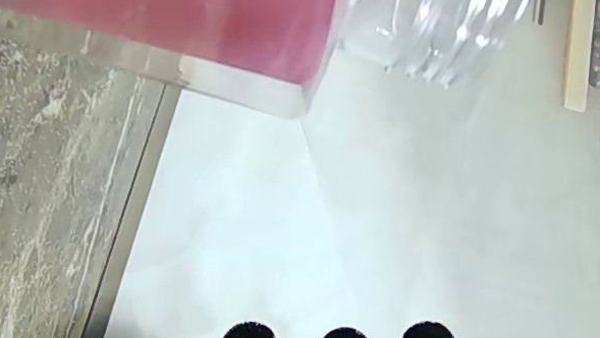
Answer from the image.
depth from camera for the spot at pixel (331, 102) Approx. 59.6 cm
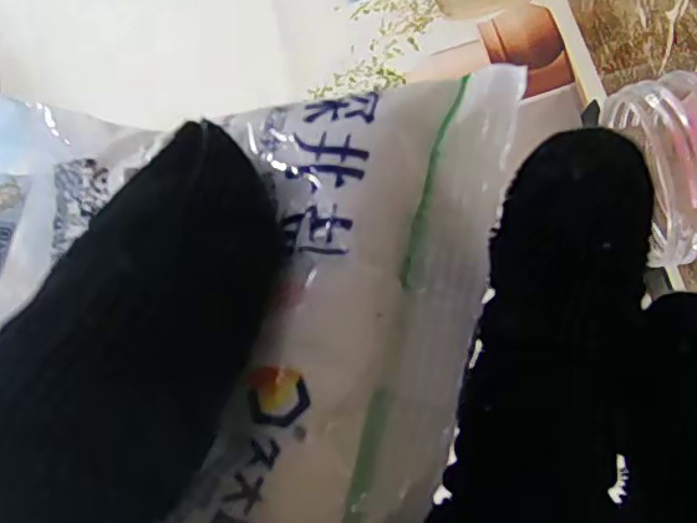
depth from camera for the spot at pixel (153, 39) Approx. 78.1 cm
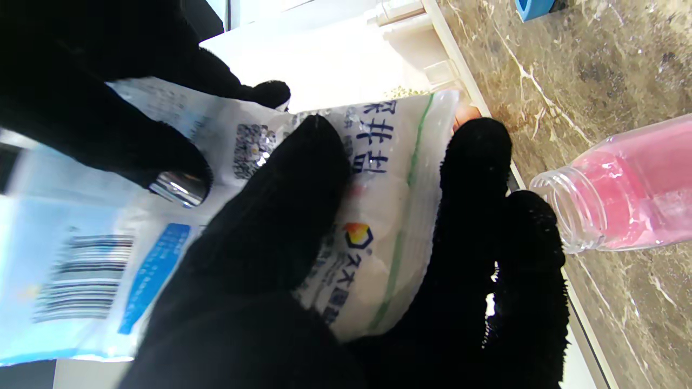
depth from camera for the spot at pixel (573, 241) Approx. 15.6 cm
